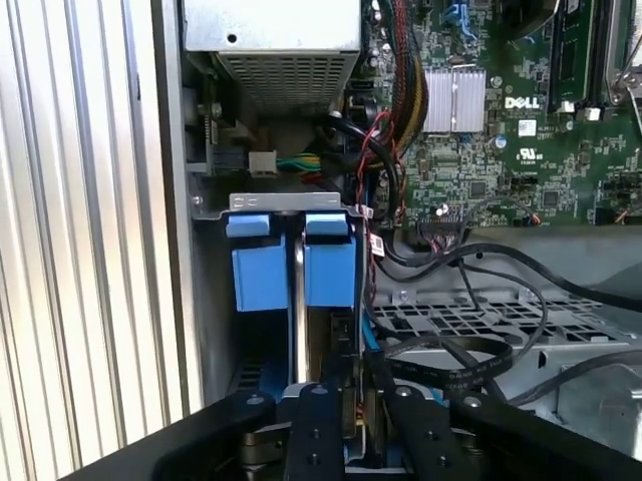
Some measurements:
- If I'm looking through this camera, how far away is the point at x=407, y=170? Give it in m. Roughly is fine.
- About 0.29 m
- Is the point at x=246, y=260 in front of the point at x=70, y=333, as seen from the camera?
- Yes
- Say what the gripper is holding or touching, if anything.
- Possibly a thin upright part between its jaws; contact isn't clear.
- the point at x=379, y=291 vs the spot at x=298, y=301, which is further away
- The point at x=379, y=291
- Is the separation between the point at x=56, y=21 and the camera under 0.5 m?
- Yes
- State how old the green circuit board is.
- Can't tell from the photo.
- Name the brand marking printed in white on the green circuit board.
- DELL
